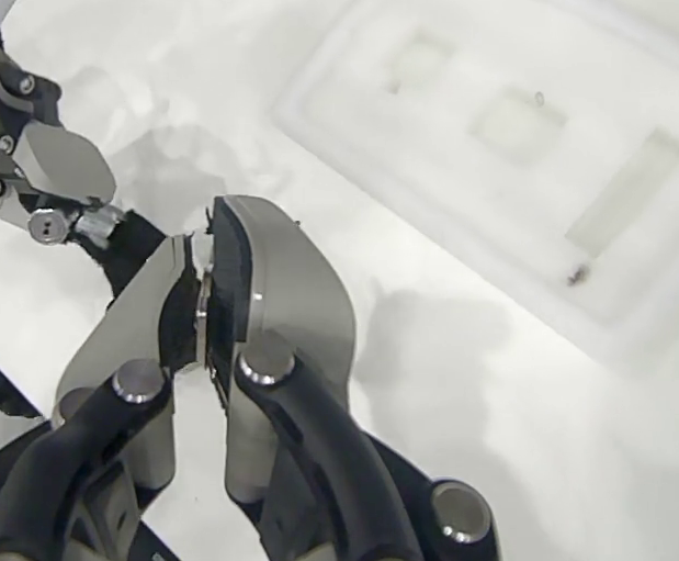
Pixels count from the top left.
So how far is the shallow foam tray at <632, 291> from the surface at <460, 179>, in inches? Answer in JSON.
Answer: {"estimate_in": 5.3}
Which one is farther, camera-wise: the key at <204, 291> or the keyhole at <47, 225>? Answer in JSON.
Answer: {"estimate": "keyhole"}
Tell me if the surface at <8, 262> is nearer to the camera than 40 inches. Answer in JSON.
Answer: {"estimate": true}
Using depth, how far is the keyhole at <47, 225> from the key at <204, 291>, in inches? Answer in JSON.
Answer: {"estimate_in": 6.8}
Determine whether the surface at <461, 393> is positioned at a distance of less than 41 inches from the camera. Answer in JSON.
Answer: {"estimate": true}
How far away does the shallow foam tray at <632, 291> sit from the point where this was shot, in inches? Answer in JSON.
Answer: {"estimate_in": 15.4}
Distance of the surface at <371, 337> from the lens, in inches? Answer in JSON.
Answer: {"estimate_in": 17.4}
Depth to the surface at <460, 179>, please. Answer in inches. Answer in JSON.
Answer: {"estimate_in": 16.4}
